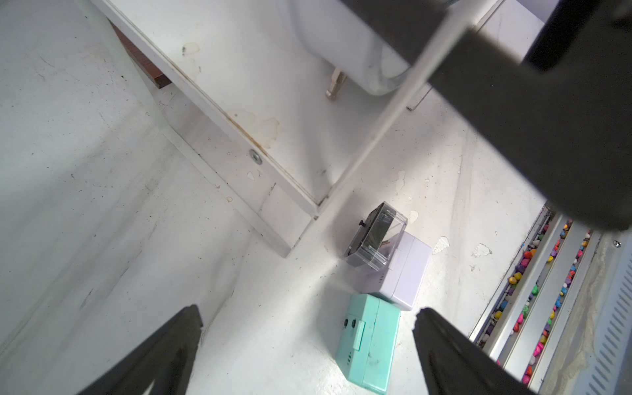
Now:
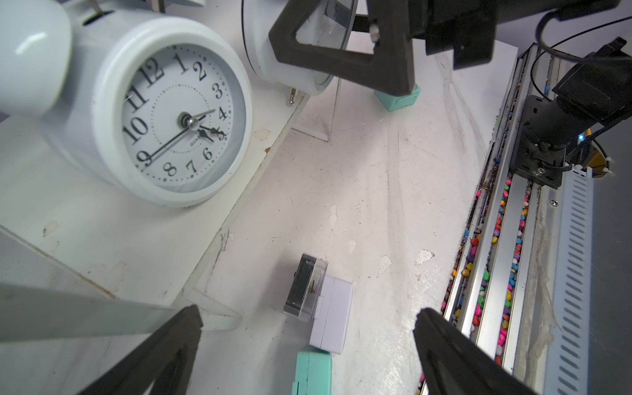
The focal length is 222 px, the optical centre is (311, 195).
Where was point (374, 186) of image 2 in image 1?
[446, 166]
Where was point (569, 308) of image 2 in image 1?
[607, 344]
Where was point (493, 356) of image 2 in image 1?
[526, 364]
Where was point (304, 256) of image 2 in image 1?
[384, 205]
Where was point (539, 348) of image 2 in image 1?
[573, 369]
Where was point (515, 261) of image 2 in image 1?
[566, 285]
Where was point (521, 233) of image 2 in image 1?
[577, 262]
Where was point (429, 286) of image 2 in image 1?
[480, 280]
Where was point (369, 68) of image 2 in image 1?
moved
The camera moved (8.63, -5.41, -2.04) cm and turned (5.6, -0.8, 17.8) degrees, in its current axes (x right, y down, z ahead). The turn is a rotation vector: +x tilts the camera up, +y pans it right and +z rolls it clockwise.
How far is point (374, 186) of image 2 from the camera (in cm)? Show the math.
Match in image 1: (446, 166)
Lens distortion: small
Without the rotation = (446, 166) rotated by (-5.6, 0.8, -17.8) degrees = (436, 147)
Disparity in x = 436 - 374 = 62 px
Pixels from centre = 436 - 311 = 125 px
Depth = (focal length * move right - pixels from centre * move ahead) / disparity = (222 * 8.63 - 125 * (-2.04)) / 62 = (1915.86 - (-255)) / 62 = 2170.86 / 62 = 35.0 cm
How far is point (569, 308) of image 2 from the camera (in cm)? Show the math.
Match in image 1: (607, 344)
Lens distortion: small, but non-square pixels can throw off triangulation
Estimated depth ~ 27.5 cm
